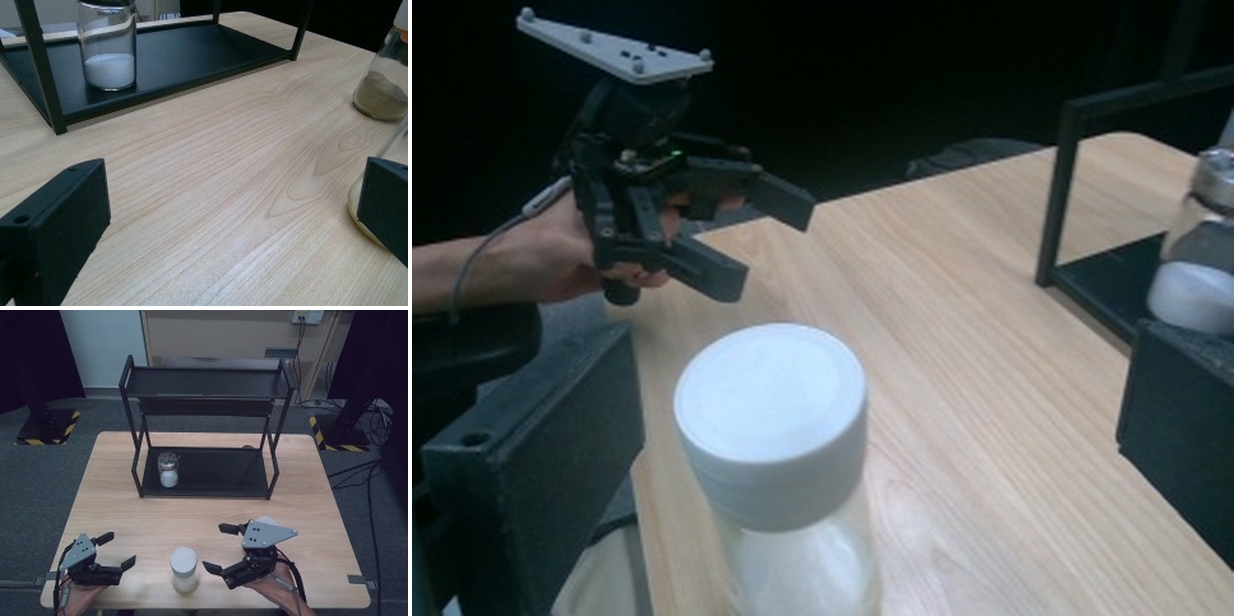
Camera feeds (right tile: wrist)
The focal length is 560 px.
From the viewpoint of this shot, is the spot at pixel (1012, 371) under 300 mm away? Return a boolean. false
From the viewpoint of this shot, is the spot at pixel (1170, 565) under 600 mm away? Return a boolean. true
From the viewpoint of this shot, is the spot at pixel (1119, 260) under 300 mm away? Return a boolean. false
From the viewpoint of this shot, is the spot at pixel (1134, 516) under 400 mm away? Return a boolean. true
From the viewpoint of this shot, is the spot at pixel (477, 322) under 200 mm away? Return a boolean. false
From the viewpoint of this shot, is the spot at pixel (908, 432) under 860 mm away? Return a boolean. true
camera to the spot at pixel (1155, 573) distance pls 267 mm
